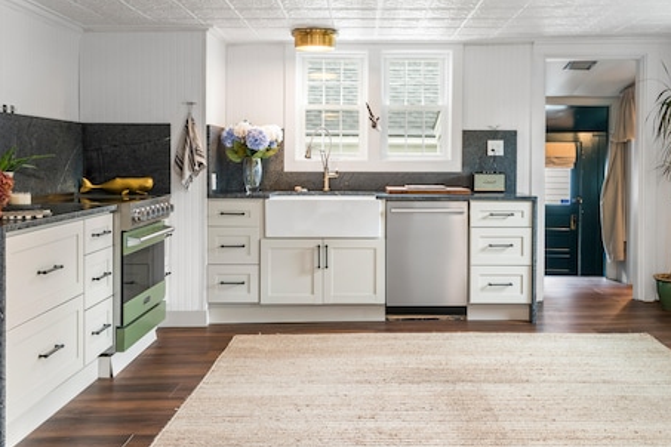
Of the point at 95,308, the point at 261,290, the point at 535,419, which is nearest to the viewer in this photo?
the point at 535,419

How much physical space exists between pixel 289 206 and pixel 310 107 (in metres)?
1.15

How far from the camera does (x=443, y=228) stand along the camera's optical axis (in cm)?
514

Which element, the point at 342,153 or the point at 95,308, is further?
the point at 342,153

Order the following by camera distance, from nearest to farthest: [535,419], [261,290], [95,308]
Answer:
1. [535,419]
2. [95,308]
3. [261,290]

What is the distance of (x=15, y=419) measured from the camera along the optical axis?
116 inches

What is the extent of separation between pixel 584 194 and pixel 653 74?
84.8 inches

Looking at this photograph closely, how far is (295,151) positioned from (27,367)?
328cm

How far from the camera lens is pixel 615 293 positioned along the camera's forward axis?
20.3 ft

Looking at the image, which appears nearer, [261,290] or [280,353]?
[280,353]

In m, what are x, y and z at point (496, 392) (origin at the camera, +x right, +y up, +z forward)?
(0.85, -0.89, 3.47)

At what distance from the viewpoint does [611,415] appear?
10.3 ft

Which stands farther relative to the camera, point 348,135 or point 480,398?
point 348,135

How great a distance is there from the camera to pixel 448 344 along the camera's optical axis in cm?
446

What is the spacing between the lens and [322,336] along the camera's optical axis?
4.74 metres

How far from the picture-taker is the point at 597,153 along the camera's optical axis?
741 cm

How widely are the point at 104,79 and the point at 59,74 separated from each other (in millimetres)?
363

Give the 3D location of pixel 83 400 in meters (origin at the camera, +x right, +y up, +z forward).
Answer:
(-1.30, -0.92, 3.59)

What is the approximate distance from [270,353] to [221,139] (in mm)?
2042

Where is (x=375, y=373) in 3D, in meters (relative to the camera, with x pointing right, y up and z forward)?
(0.23, -0.86, 3.85)

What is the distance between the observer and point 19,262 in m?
2.82

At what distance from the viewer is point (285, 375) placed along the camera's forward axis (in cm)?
385

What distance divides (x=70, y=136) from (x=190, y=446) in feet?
9.72
